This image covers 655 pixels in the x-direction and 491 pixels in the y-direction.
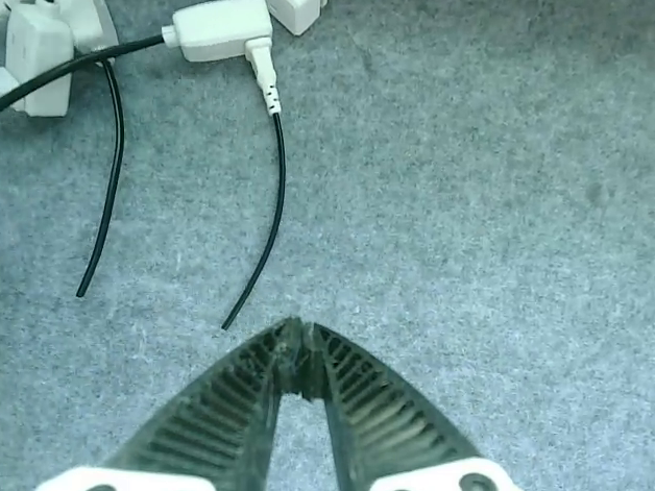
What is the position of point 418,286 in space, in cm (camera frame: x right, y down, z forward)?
(5.4, 2.4, 27.8)

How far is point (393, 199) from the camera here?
0.916ft

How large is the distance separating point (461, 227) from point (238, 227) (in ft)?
0.434

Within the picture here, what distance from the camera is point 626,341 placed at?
0.283 meters

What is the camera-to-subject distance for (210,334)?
27.1 cm

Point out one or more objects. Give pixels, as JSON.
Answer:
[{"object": "thin black cable", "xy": [276, 215]}]

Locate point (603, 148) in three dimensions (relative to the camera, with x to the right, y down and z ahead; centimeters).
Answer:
(17.0, -6.0, 28.8)

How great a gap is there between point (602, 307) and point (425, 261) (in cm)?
11.2

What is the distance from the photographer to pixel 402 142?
0.921ft

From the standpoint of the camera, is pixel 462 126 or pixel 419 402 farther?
pixel 462 126

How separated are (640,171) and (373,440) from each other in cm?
28.6

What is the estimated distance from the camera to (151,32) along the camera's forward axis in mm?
275

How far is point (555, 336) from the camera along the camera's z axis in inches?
11.05

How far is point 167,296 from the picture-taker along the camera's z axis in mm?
271

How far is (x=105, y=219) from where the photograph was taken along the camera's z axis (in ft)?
0.868

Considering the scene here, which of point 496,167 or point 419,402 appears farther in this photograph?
point 496,167

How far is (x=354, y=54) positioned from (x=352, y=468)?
0.251m
